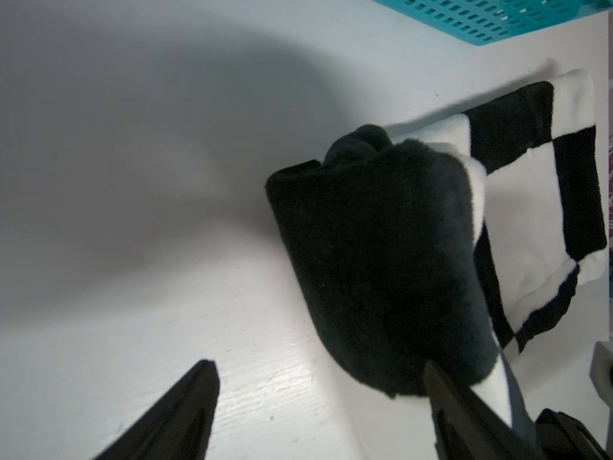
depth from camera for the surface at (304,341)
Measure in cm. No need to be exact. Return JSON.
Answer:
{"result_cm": 18}
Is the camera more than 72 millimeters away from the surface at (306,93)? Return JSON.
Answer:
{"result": true}
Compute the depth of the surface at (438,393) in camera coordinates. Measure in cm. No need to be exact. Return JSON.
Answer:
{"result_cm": 8}
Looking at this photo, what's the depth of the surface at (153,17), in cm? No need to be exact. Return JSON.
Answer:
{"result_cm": 14}
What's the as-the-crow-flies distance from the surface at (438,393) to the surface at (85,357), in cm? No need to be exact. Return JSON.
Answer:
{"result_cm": 16}
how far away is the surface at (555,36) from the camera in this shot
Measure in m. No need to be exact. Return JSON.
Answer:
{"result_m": 0.30}
